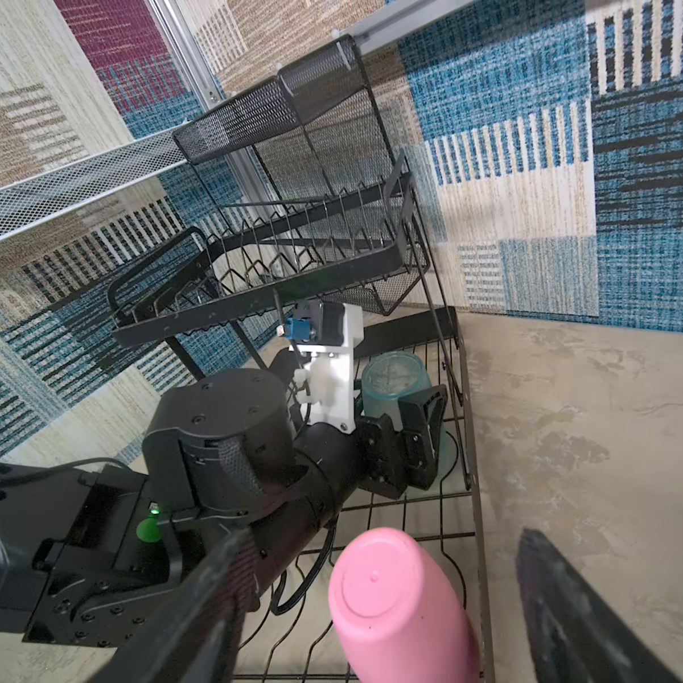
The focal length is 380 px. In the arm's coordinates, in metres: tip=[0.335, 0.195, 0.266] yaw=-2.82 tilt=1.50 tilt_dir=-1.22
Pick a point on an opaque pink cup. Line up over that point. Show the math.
Opaque pink cup: pixel (404, 629)
Spot straight below the gripper: below the picture
Error right in the picture ≈ -0.036 m
Error up in the picture ≈ 0.045 m
Picture right, in the arm's axes = (cos(yaw), sin(yaw)) = (cos(-2.82), sin(-2.82)) = (-0.949, -0.316)
Picture up, in the arm's axes = (-sin(yaw), cos(yaw)) = (0.316, -0.949)
Move = error right × picture right + error up × picture up = -0.036 × (-0.949, -0.316) + 0.045 × (0.316, -0.949) = (0.048, -0.031) m
Target = tip + move = (0.335, 0.195) + (0.048, -0.031) = (0.383, 0.164) m
Length of the move = √(0.048² + (-0.031)²) = 0.057 m
Lined up before moving (within 0.02 m)? 0.057 ≥ 0.02, so no
